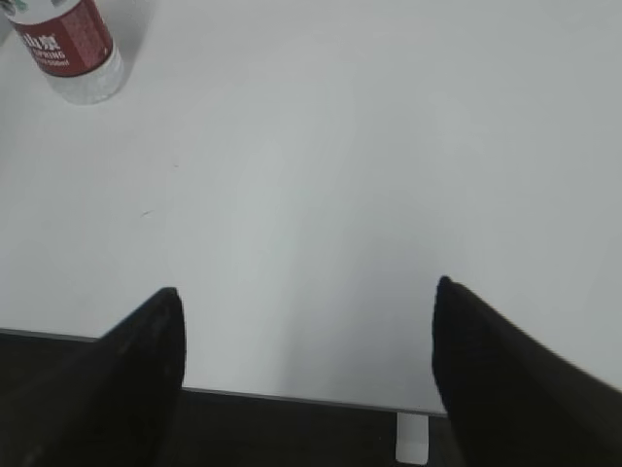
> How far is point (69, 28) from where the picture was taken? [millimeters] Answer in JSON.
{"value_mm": 312}
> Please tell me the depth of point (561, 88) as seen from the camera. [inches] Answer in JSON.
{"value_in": 15.1}
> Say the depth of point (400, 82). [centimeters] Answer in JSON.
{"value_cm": 38.7}
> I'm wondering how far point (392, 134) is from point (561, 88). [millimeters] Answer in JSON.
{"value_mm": 143}
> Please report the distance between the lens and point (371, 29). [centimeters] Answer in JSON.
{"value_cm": 41.2}
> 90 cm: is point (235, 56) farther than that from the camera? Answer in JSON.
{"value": false}
